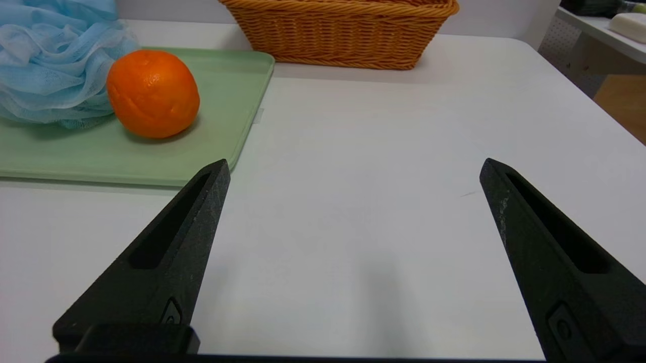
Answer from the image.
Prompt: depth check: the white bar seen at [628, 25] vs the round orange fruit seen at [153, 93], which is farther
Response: The white bar

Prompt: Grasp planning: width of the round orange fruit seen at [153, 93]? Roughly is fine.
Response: 7 cm

